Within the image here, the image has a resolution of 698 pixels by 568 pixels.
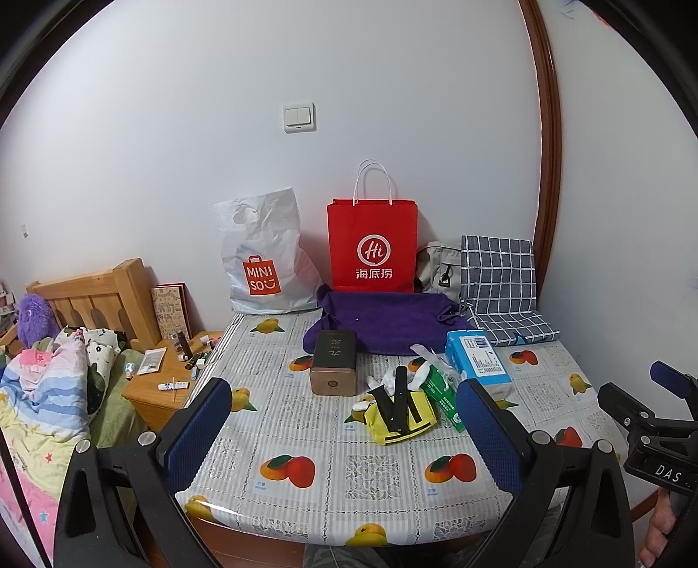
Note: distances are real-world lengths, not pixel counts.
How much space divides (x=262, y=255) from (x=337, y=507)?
1.727ft

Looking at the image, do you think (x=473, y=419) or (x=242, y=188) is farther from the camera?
(x=242, y=188)

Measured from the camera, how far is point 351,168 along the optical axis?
0.690 metres

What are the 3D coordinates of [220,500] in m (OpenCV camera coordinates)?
(-0.180, 0.285, 0.280)

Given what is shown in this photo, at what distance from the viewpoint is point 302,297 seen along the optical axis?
692mm

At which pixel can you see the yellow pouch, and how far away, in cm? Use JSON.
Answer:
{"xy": [425, 409], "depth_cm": 39.0}

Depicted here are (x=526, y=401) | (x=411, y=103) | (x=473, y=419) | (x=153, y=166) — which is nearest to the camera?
(x=473, y=419)

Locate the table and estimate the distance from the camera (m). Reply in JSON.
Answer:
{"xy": [349, 485], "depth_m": 0.320}

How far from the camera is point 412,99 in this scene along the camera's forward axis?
1.907 feet

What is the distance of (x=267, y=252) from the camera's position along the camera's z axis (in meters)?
0.593

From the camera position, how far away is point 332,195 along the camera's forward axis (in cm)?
72.8

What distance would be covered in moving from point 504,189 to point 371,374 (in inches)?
27.76

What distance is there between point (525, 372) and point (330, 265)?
0.626 metres

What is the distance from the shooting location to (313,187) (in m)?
0.716

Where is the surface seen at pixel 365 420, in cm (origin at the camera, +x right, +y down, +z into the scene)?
(3.4, 19.5, 41.8)

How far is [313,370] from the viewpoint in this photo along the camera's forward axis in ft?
1.475

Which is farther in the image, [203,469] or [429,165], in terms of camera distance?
[429,165]

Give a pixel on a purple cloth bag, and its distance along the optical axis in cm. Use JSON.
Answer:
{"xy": [384, 321], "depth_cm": 67.2}

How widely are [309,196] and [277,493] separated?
0.719 m

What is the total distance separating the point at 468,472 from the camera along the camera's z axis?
0.317 m

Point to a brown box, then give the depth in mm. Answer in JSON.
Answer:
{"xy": [334, 369], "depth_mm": 449}
